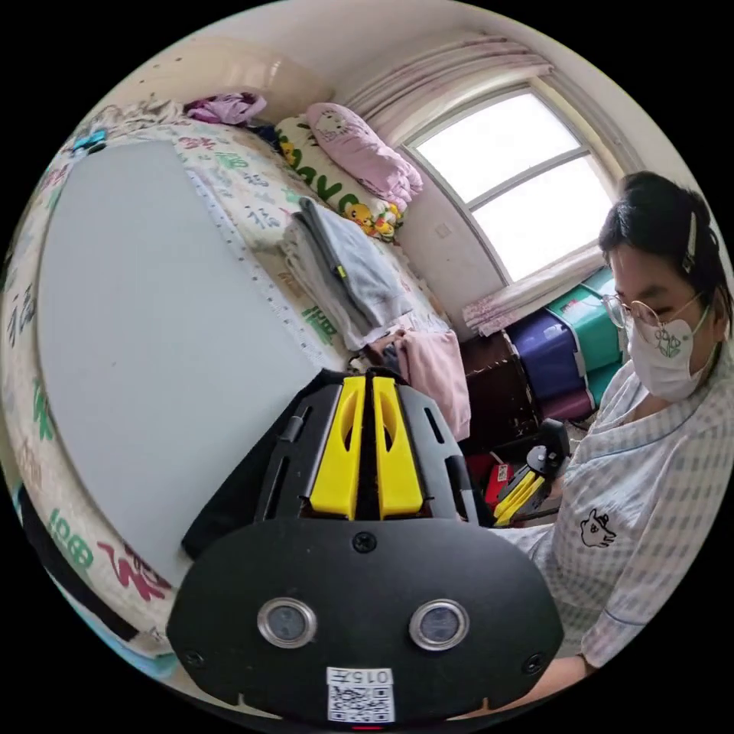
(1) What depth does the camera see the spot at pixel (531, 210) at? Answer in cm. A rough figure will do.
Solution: 106 cm
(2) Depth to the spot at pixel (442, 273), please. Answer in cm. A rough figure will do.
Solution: 144 cm
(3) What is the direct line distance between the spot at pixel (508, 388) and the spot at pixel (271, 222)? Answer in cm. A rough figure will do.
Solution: 132 cm
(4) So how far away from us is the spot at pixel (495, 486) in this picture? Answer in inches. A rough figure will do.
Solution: 34 in
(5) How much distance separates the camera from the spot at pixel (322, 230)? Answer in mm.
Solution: 429 mm
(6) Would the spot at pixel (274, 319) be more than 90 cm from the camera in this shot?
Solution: No
